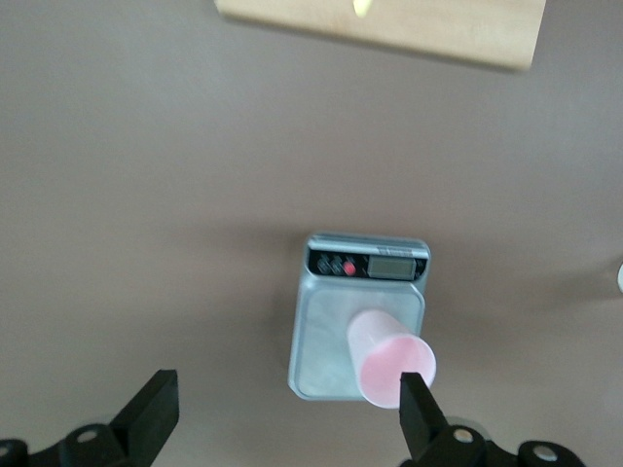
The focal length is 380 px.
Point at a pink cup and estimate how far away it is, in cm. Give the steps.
Location: (403, 354)
Edges: (357, 374), (414, 336)
Apparent size = √((414 − 357)² + (374 − 336)²) = 69 px
Actual size ≈ 6.4 cm
Distance from the camera = focal length × actual size ÷ apparent size = 380 × 6.4 ÷ 69 = 35.2 cm
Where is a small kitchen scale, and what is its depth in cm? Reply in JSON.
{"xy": [353, 274], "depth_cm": 42.9}
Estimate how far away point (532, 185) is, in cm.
45.0
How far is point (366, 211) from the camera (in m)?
0.428
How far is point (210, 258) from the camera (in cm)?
41.7
